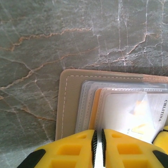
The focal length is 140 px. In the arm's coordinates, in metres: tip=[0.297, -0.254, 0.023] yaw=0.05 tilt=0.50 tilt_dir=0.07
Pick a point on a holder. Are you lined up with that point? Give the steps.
Holder: at (65, 105)
Where the gripper would land: (97, 134)
Error right in the picture ≈ -0.017 m
Error up in the picture ≈ 0.023 m
Picture right, in the arm's axes = (cos(yaw), sin(yaw)) = (cos(0.05), sin(0.05)) = (0.999, 0.050)
Picture up, in the arm's axes = (-sin(yaw), cos(yaw)) = (-0.050, 0.999)
Move = error right × picture right + error up × picture up = -0.017 × (0.999, 0.050) + 0.023 × (-0.050, 0.999) = (-0.018, 0.022) m
New position = tip + move = (0.297, -0.254) + (-0.018, 0.022) = (0.279, -0.232) m
Length of the move = √((-0.018)² + 0.022²) = 0.028 m
Lined up (within 0.02 m)? 0.028 ≥ 0.02, so no
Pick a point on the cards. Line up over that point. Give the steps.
Cards: at (126, 112)
Where the gripper would land: (97, 134)
Error right in the picture ≈ 0.021 m
Error up in the picture ≈ 0.013 m
Picture right, in the arm's axes = (cos(yaw), sin(yaw)) = (cos(0.05), sin(0.05)) = (0.999, 0.050)
Picture up, in the arm's axes = (-sin(yaw), cos(yaw)) = (-0.050, 0.999)
Move = error right × picture right + error up × picture up = 0.021 × (0.999, 0.050) + 0.013 × (-0.050, 0.999) = (0.020, 0.014) m
New position = tip + move = (0.297, -0.254) + (0.020, 0.014) = (0.317, -0.240) m
Length of the move = √(0.020² + 0.014²) = 0.024 m
Lined up to begin with (within 0.02 m)? 0.024 ≥ 0.02, so no
